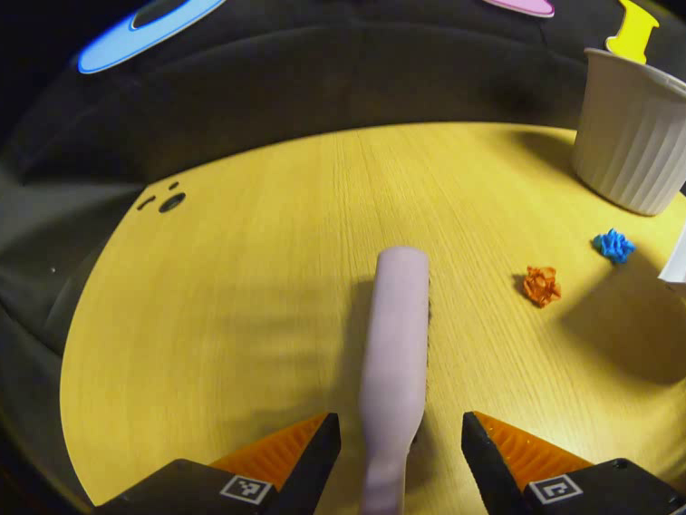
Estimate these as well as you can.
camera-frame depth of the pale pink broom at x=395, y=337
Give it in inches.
Maybe 6 inches.
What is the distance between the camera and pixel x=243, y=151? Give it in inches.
About 18 inches from the camera.
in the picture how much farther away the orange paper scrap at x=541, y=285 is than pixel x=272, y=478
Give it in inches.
The orange paper scrap at x=541, y=285 is farther by 5 inches.
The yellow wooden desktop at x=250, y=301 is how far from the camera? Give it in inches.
10 inches, roughly.
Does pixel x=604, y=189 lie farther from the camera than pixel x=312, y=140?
no
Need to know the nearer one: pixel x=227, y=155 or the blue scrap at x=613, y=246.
It's the blue scrap at x=613, y=246.
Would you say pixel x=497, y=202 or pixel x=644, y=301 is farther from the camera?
Pixel x=497, y=202 is deeper.
